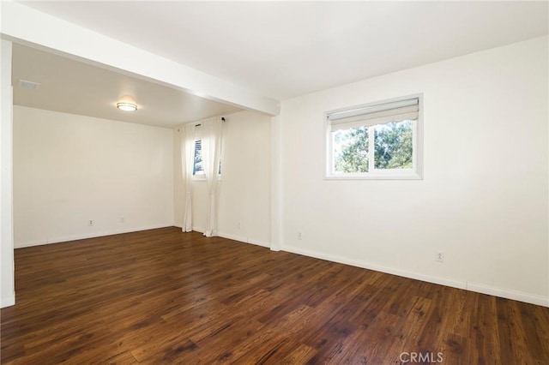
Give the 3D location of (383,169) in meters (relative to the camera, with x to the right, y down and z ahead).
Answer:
(1.46, -0.18, 3.31)

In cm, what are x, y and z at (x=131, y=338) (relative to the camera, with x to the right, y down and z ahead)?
(-108, 117, 187)

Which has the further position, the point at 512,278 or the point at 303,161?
the point at 303,161

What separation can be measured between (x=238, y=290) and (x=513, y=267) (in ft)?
9.15

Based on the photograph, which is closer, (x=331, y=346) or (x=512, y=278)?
(x=331, y=346)

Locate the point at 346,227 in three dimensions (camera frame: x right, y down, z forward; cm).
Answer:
(103, 64, 353)

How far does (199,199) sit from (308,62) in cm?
412

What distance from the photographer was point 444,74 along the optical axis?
2785 mm

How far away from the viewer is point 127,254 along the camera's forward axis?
4031 mm

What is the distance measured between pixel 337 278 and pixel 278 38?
8.92ft

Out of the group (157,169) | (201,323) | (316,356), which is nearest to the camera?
(316,356)

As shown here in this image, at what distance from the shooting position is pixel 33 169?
465cm

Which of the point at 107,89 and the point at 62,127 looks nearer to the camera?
the point at 107,89

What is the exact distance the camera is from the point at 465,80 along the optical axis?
268 cm

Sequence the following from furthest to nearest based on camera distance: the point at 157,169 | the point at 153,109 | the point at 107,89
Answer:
the point at 157,169, the point at 153,109, the point at 107,89

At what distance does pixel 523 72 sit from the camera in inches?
95.0

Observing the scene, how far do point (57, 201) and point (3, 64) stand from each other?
362cm

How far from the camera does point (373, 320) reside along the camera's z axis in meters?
2.12

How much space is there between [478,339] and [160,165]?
21.6 ft

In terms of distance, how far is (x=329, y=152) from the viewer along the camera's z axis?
12.4ft

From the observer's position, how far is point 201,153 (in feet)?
19.0

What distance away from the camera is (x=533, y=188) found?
7.81 ft

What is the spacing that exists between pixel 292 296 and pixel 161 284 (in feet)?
4.99
